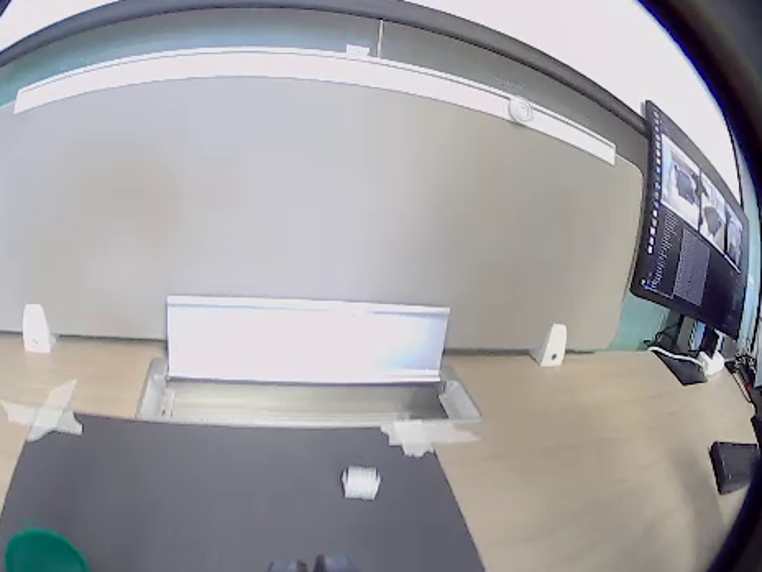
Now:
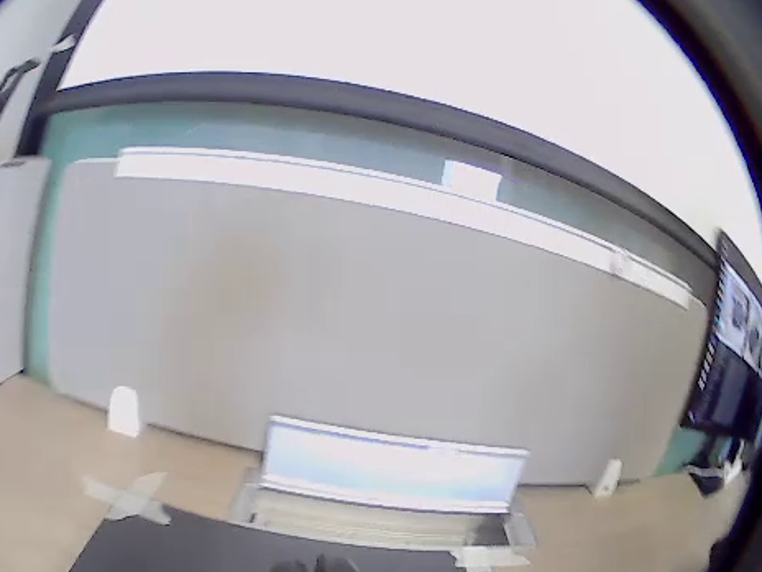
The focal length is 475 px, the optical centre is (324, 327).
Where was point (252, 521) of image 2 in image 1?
[162, 415]
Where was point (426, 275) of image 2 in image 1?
[307, 132]
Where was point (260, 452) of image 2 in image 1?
[164, 341]
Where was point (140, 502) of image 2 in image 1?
[55, 415]
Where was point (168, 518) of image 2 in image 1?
[80, 426]
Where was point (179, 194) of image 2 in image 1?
[70, 109]
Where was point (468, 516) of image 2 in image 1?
[395, 388]
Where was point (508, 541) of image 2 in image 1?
[446, 414]
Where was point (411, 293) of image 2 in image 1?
[293, 152]
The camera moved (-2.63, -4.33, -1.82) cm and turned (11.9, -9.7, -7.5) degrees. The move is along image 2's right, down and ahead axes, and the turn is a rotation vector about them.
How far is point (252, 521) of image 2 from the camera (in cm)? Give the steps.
Match in image 1: (162, 415)
Lens distortion: too large to triangulate
Depth ~ 44.0 cm
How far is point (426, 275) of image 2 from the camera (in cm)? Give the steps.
Match in image 1: (307, 132)
Lens distortion: too large to triangulate
Depth ~ 46.5 cm
